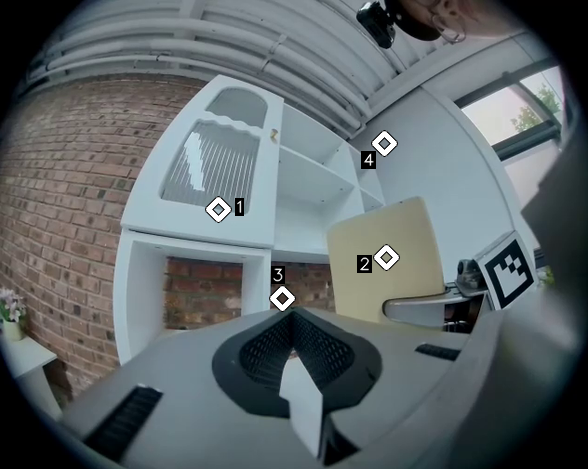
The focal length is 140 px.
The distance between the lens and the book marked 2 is 16.2 centimetres.
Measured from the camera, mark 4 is 107.5 centimetres away.
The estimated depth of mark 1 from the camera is 25.5 centimetres.
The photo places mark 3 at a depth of 61.4 centimetres.
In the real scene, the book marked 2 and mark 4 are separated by 149.0 centimetres, point to point.
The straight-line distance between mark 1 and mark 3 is 50.5 centimetres.
